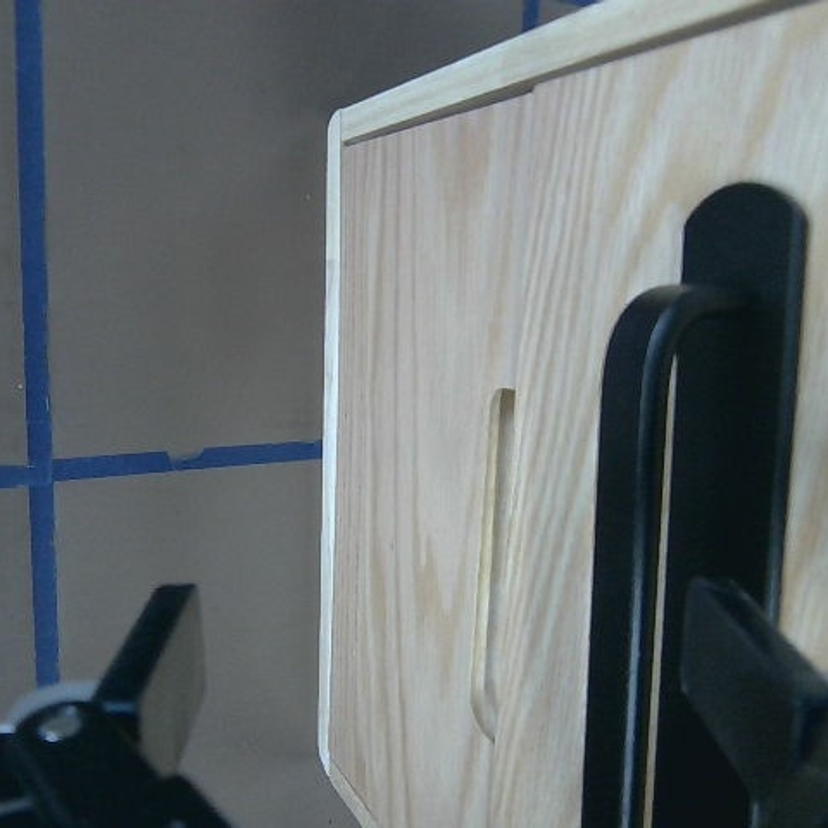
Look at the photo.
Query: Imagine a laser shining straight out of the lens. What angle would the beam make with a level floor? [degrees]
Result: 59°.
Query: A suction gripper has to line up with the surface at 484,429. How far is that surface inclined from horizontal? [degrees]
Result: 90°.
